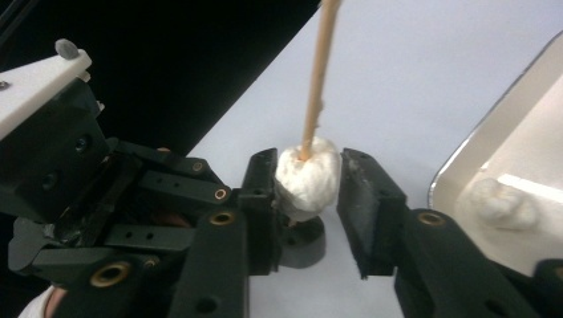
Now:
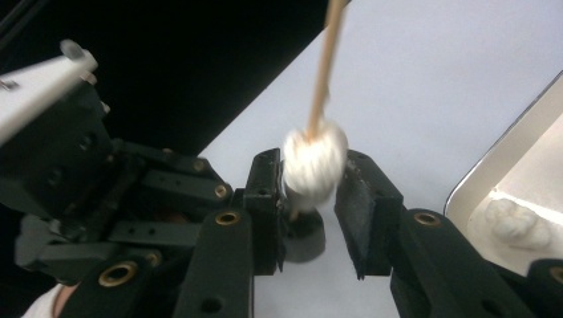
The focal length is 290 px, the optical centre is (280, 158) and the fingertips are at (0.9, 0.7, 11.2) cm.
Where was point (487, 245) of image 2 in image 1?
[474, 228]
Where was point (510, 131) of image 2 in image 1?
[497, 107]
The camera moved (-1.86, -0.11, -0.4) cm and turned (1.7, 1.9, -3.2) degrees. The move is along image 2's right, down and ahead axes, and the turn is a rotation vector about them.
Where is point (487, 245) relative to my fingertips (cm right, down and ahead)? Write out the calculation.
Match in image 1: (474, 228)
Lens distortion: small
With the camera's turn undone = (474, 228) rotated by (-1.7, -1.9, 3.2) degrees = (458, 246)
Disparity in x = 458 - 487 = -29 px
Pixels from centre = 458 - 280 = 178 px
Depth = (focal length * move right - pixels from centre * move ahead) / disparity = (290 * (-1.86) - 178 * (-0.4)) / (-29) = (-539.4 - (-71.2)) / (-29) = -468.2 / (-29) = 16.1 cm
Right of the camera = (x - centre x) * depth / focal length = (487 - 280) * 16.1 / 290 = 11.5 cm
Down from the camera = (y - centre y) * depth / focal length = (245 - 158) * 16.1 / 290 = 4.8 cm
Offset = (right, down, depth) - fingertips = (11.5, 4.8, 16.1) - (0.9, 0.7, 11.2) = (10.6, 4.1, 4.9) cm
Would the fingertips close on that exact spot? no
